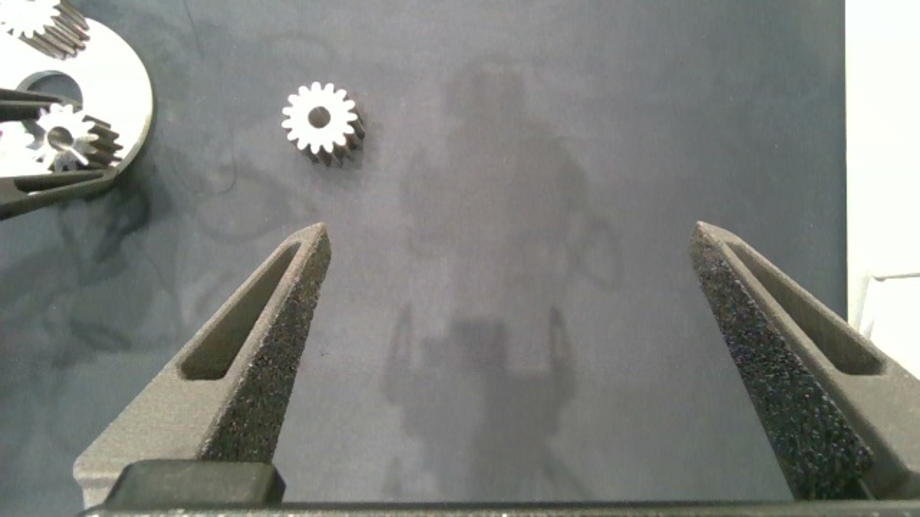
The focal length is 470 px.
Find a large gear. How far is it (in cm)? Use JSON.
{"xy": [324, 124], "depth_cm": 32.6}
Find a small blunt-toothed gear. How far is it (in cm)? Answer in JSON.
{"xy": [78, 145], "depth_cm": 29.5}
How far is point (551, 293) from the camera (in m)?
0.335
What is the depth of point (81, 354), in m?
0.322
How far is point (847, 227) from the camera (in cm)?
34.6
